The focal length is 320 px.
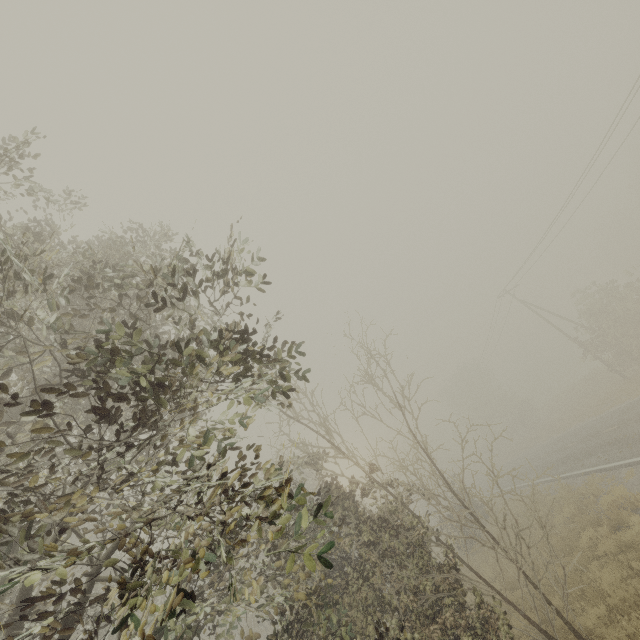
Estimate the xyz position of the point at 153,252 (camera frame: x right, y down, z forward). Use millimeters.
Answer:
(-4150, -1683, 7977)

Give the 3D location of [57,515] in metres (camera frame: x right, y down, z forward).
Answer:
(-2.18, 1.62, 2.66)

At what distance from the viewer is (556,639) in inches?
293

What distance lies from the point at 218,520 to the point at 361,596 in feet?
23.7

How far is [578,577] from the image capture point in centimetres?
922

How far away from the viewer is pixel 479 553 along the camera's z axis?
741 inches

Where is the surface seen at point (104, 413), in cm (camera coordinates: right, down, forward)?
(-216, 94, 321)

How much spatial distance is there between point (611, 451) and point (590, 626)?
1166cm

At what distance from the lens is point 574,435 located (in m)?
24.5

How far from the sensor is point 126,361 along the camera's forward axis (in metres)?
3.05

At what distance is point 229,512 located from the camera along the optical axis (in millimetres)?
2617

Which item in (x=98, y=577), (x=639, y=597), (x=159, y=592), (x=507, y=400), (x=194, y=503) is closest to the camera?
(x=194, y=503)

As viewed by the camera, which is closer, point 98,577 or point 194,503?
point 194,503

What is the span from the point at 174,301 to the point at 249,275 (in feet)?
17.6

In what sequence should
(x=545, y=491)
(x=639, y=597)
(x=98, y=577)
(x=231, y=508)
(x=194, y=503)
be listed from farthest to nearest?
(x=545, y=491), (x=639, y=597), (x=98, y=577), (x=194, y=503), (x=231, y=508)

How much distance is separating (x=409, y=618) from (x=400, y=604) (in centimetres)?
68

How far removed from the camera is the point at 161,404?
3461 mm

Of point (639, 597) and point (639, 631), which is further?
point (639, 597)

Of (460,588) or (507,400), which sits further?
(507,400)
